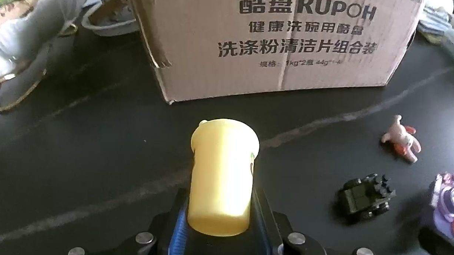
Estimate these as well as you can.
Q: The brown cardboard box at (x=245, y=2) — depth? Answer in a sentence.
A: From where the picture was taken, the brown cardboard box at (x=245, y=2) is about 12.4 cm away.
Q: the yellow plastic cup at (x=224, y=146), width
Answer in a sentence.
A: A grasp on the yellow plastic cup at (x=224, y=146) requires a jaw opening of about 3.0 cm.
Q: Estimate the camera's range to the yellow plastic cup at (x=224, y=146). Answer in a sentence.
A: From the lens, the yellow plastic cup at (x=224, y=146) is about 11.8 cm away.
